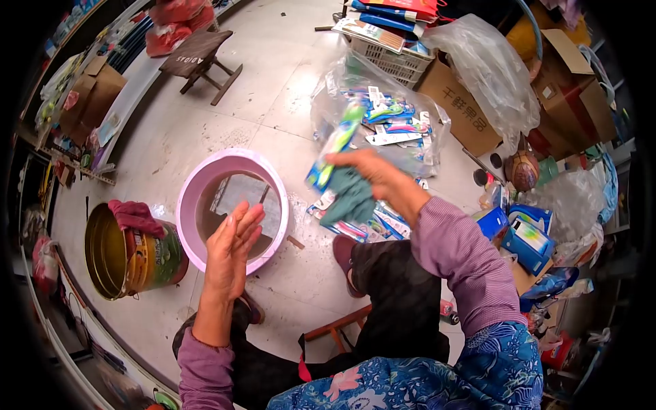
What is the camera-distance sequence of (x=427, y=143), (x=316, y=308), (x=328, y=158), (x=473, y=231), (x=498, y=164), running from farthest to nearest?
(x=498, y=164) → (x=427, y=143) → (x=316, y=308) → (x=328, y=158) → (x=473, y=231)

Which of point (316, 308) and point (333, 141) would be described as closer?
point (333, 141)

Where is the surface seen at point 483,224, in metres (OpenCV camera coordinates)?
(0.599, 0.098, 0.626)

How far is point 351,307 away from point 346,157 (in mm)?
587

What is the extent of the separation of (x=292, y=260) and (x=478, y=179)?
95.9cm

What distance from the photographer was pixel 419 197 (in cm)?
29.2

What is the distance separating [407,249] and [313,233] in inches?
18.58

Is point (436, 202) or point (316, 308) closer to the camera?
point (436, 202)

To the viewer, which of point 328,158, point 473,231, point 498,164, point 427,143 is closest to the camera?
point 473,231

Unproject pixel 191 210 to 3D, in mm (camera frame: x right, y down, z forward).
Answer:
(-447, 39, 602)

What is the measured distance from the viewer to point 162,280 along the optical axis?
49.7 centimetres

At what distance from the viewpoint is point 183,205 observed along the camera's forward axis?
1.867 ft

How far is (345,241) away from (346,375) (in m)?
0.472

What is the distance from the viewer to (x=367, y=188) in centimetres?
32.2

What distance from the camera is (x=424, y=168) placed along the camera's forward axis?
77.0 centimetres

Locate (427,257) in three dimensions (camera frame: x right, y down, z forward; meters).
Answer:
(0.152, 0.087, 0.278)

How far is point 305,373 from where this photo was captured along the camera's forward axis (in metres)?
0.285

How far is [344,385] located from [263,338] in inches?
21.30

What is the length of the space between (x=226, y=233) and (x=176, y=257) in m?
0.548

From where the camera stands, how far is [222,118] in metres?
0.830

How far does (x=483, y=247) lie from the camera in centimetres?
22.6

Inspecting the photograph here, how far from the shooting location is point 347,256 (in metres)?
0.665
